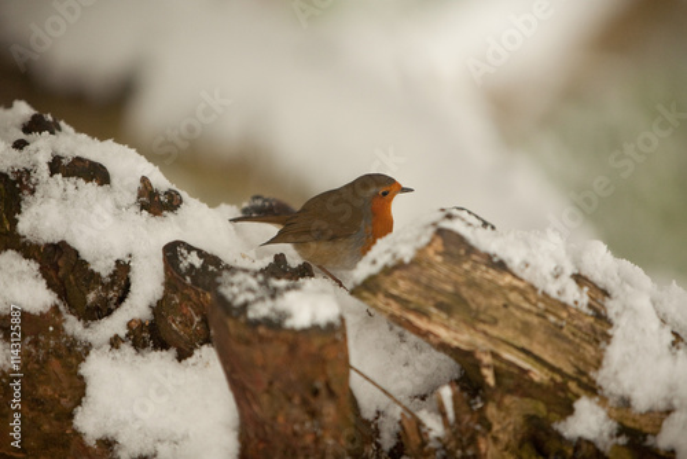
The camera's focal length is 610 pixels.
the robin seen at (338, 221) depth estimate: 43 centimeters
required jaw opening for the robin seen at (338, 221): 6 centimeters
